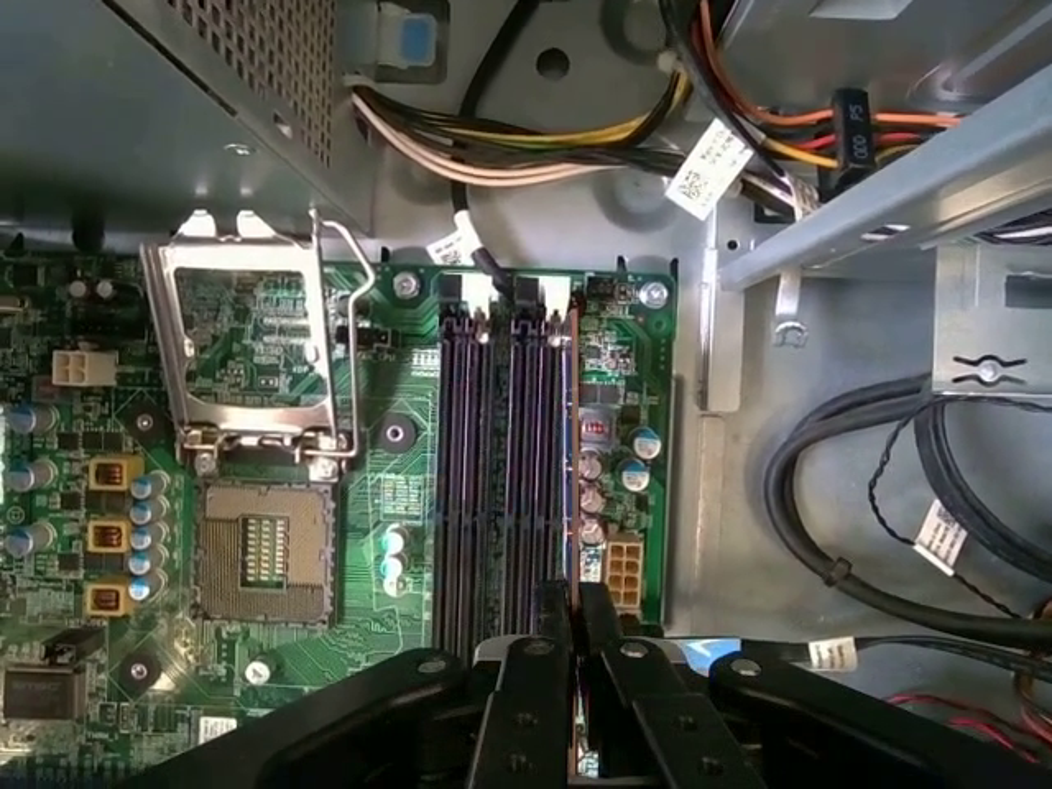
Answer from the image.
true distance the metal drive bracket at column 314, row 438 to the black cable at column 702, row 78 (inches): 5
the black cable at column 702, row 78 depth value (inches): 6
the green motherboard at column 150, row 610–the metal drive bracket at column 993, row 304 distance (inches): 9
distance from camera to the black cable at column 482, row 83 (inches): 8
